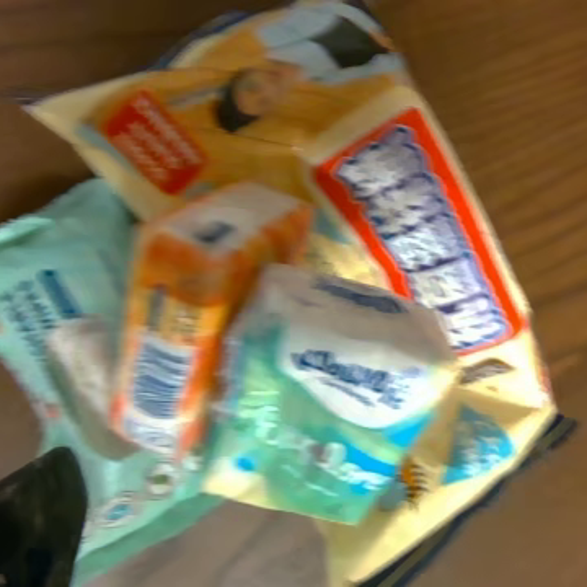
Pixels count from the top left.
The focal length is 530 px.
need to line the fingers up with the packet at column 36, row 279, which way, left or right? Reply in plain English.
The packet at column 36, row 279? left.
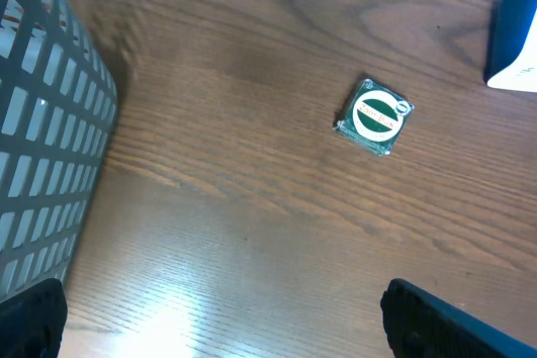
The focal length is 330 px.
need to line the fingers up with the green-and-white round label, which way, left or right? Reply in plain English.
The green-and-white round label? right.
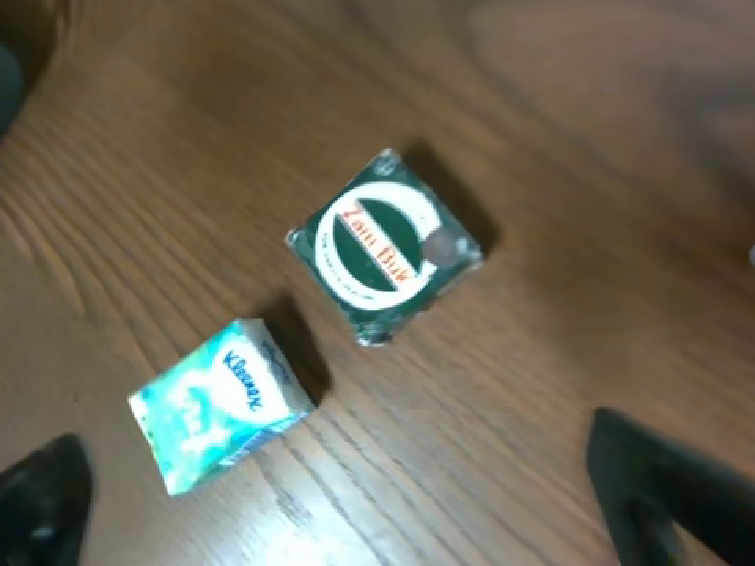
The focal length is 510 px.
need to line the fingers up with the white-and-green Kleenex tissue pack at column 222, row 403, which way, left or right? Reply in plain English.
The white-and-green Kleenex tissue pack at column 222, row 403? left.
